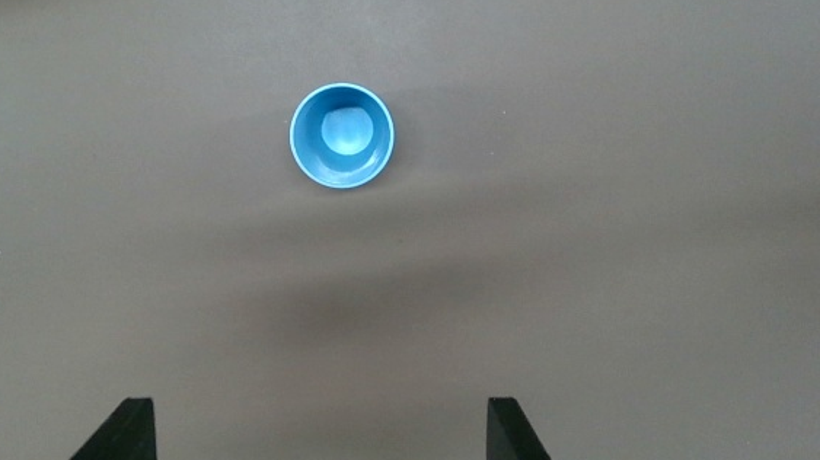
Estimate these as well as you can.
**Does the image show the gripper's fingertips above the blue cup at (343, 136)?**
no

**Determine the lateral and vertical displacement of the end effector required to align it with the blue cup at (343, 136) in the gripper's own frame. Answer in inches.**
0.2 in to the left; 3.4 in up

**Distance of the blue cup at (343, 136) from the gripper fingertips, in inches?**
15.1 in

